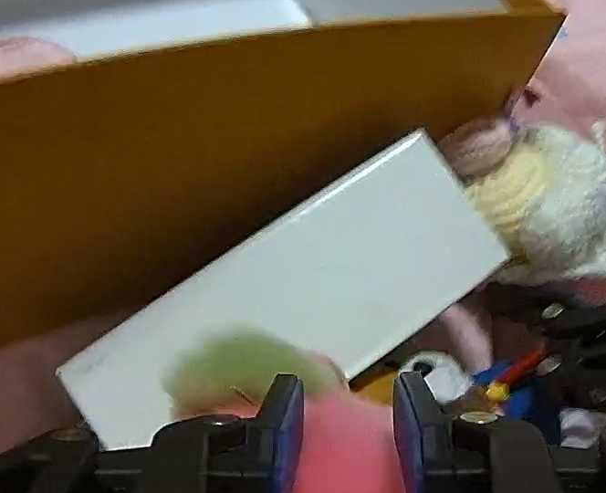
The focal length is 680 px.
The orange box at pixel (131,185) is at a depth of 8 in.
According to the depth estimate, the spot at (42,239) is 8 in from the camera.
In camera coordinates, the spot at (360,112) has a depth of 10 in.
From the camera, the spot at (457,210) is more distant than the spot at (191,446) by 6 in.
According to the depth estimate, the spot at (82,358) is 9 in from the camera.
